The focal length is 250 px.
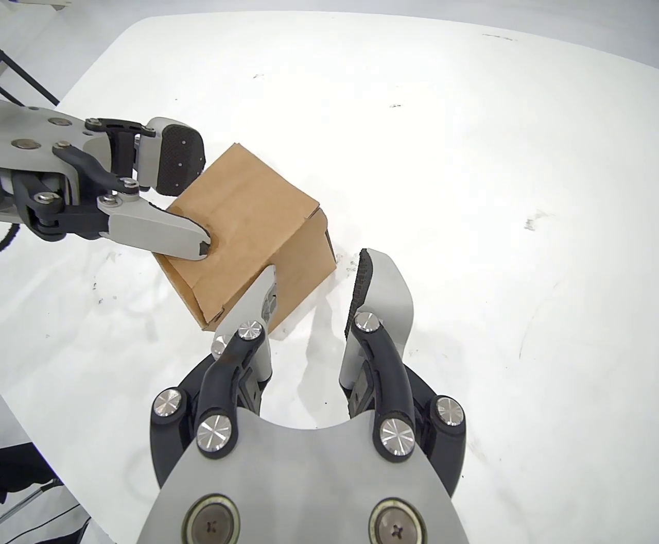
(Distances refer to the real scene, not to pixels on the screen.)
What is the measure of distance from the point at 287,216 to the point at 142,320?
0.599 ft

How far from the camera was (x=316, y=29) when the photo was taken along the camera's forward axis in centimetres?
30.1

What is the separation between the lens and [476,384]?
15.2 centimetres

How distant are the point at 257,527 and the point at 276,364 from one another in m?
0.144

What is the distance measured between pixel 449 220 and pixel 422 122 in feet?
0.339

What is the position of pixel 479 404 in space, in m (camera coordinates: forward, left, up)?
(0.148, -0.108, -0.092)

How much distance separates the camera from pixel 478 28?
248 millimetres

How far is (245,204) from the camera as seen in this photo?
14.0cm

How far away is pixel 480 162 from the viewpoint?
0.652 ft

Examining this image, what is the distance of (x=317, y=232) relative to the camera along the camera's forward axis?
0.469ft

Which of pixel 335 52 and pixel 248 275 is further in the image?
pixel 335 52

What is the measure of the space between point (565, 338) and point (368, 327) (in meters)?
0.167

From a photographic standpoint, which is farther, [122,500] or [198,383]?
[122,500]

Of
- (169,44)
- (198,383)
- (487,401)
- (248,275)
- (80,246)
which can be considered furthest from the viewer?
(169,44)

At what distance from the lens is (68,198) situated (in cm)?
11.8

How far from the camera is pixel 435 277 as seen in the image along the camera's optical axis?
0.587 ft

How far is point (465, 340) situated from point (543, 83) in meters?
0.260

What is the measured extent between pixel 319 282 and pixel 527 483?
18.4 centimetres

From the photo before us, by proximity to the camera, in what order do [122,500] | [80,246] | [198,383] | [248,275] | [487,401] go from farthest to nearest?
[80,246]
[122,500]
[487,401]
[248,275]
[198,383]

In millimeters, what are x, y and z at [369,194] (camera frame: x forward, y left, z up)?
(212, -49, 58)

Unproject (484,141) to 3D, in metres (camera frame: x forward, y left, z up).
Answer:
(0.204, -0.152, 0.105)

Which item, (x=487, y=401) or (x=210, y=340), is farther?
(x=210, y=340)

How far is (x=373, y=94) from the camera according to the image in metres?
0.247
